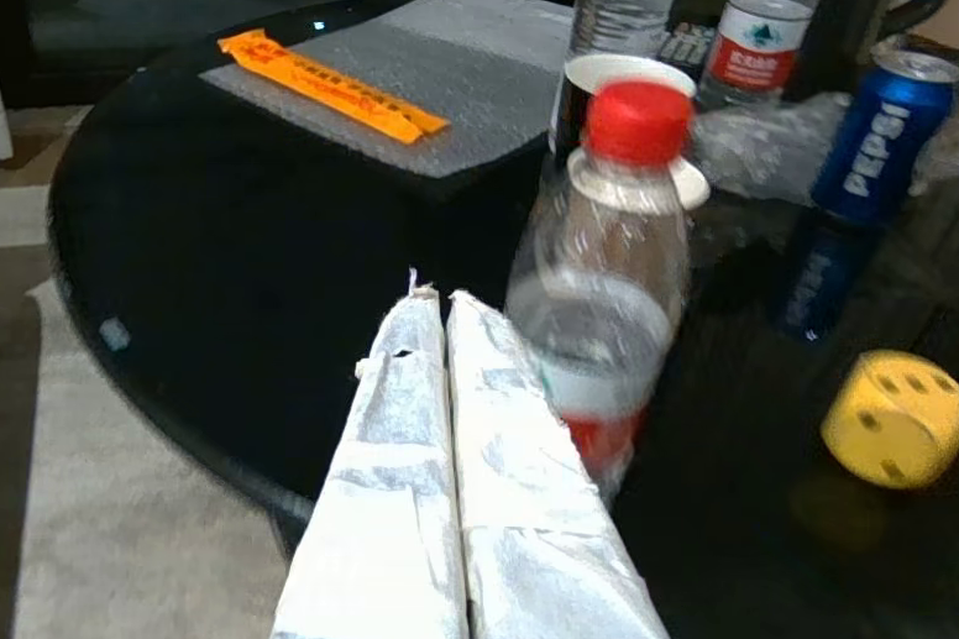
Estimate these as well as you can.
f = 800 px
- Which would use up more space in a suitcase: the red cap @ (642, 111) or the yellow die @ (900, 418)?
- The yellow die
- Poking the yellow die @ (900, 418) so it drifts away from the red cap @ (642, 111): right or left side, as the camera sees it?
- Left
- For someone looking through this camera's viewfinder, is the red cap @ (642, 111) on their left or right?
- Right
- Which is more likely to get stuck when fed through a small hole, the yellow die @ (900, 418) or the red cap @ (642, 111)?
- The yellow die
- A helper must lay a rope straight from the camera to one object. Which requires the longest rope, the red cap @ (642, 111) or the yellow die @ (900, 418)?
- The yellow die
